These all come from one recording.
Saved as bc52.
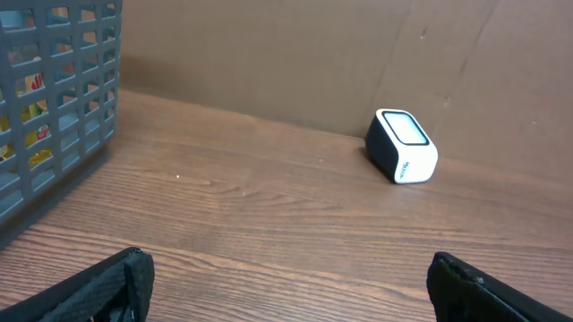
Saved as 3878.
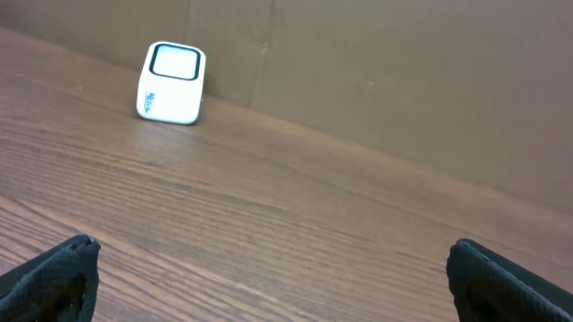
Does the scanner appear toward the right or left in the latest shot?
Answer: left
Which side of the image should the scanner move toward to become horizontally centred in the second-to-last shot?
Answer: left
